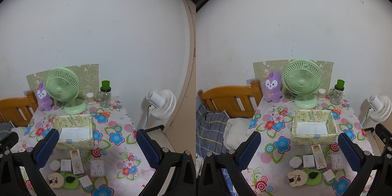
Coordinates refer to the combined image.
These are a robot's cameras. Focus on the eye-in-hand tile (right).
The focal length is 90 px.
sensor-to-flowery cloth at (270, 152) distance: 37 centimeters
sensor-to-long white box at (319, 156) distance: 33 centimeters
range to the surface at (282, 114): 58 centimeters
depth to the surface at (349, 129): 45 centimeters
d(the purple bunny toy at (273, 86), the small white charger at (308, 161)): 51 centimeters
line length the green fan at (302, 82) to the long white box at (319, 156): 36 centimeters
